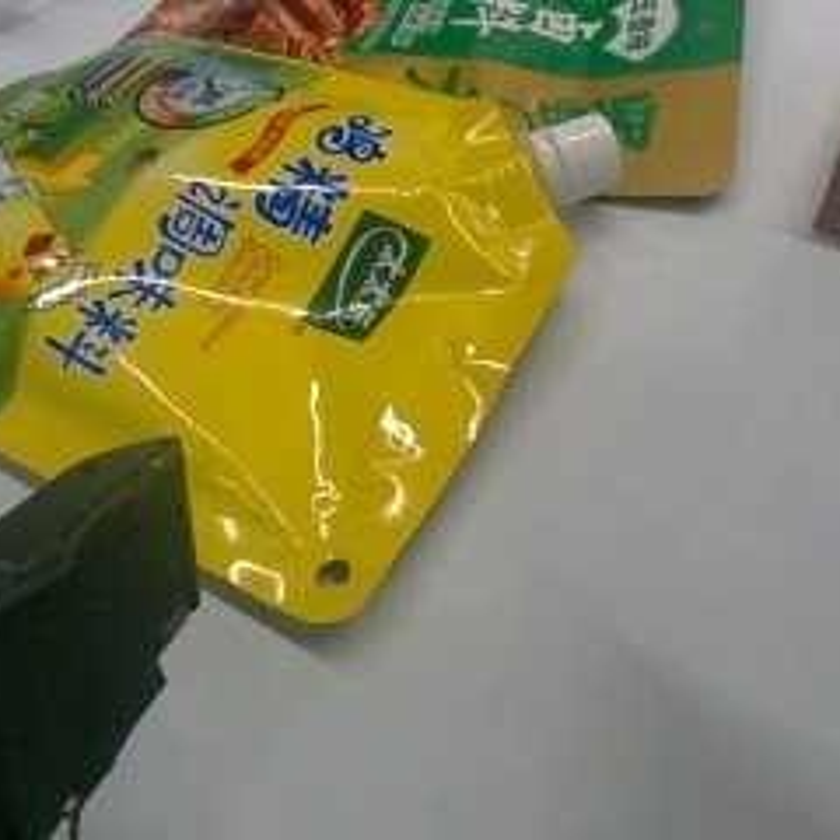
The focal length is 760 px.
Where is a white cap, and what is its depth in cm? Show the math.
Pixel: (575, 148)
Endpoints: (541, 172), (616, 143)
Size in pixels = sqrt((616 - 541)^2 + (172 - 143)^2) = 80 px
True size: about 2.1 cm
Depth = focal length * true size / size in pixels = 760 * 2.1 / 80 = 19.9 cm
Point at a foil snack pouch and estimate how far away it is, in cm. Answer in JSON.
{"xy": [218, 246], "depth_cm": 18.7}
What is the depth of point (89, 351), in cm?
17.2
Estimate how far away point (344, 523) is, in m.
0.149
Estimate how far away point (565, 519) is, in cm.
15.8
